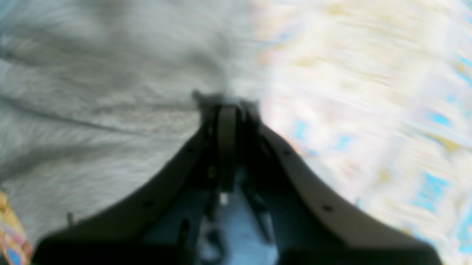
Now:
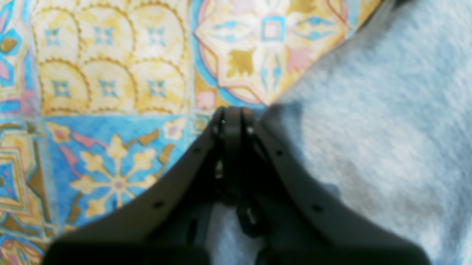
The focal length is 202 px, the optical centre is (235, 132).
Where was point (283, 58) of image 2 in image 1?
out of view
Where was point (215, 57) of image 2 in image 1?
out of view
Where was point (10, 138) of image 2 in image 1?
out of view
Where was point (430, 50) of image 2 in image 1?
out of view
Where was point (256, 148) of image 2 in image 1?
on the gripper
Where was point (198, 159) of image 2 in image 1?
on the gripper
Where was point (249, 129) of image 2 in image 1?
on the gripper
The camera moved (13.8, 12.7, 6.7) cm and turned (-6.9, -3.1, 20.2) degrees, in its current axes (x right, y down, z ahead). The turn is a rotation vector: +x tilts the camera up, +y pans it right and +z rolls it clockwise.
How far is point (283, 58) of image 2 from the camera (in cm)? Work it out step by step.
In image 1: out of view, so can't triangulate
Depth by eye ~ 11.6 cm
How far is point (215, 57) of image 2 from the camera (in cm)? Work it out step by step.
In image 1: out of view, so can't triangulate
Depth by eye ~ 11.6 cm
